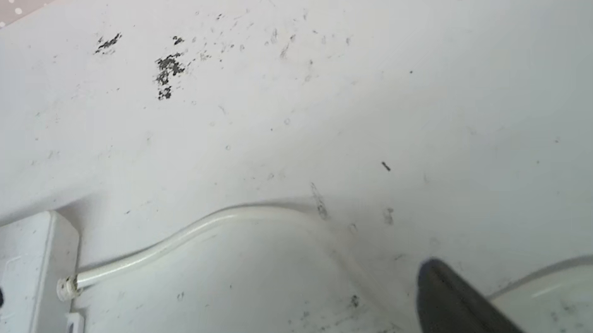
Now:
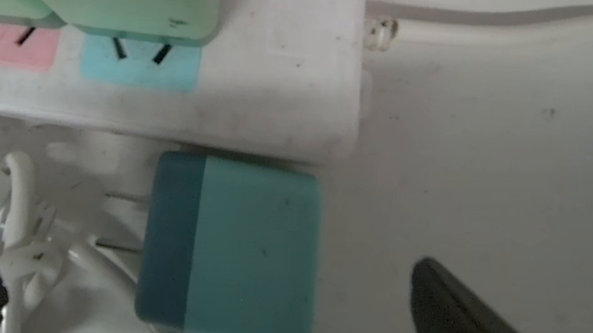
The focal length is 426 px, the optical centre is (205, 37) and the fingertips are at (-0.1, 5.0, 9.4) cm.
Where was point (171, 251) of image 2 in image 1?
out of view
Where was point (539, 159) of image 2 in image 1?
[175, 330]
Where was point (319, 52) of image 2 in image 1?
[17, 310]
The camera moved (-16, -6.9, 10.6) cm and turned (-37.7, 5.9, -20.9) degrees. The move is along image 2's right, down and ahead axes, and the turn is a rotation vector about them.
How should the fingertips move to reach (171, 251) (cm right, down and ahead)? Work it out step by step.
In image 1: out of view, so can't triangulate
Depth ≈ 11.1 cm
Right of the camera ≈ -0.9 cm
Down from the camera ≈ 5.2 cm
From the fingertips = (right, down, depth) − fingertips = (-0.9, 5.2, 11.1) − (-0.1, 5.0, 9.4) = (-0.8, 0.2, 1.7) cm
Between the fingers? maybe
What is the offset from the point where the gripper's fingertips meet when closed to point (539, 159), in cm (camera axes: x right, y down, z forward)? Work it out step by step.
In image 1: (175, 330)
Lens distortion: small
Corrected for the turn = (175, 330) rotated by (37.7, -5.9, 20.9) degrees = (98, -11)
Parallax in x = 98 − 539 = -441 px
Pixels from centre = 98 − 205 = -107 px
Depth = (focal length × move right − pixels from centre × move ahead) ÷ parallax = (426 × (-16) − (-107) × 10.6) ÷ (-441) = (-6816 − (-1134.2)) ÷ (-441) = -5681.8 ÷ (-441) = 12.9 cm
Right of the camera ≈ 10.1 cm
Down from the camera ≈ 3.5 cm
From the fingertips = (right, down, depth) − fingertips = (10.1, 3.5, 12.9) − (-0.1, 5.0, 9.4) = (10.2, -1.5, 3.5) cm
Between the fingers? no
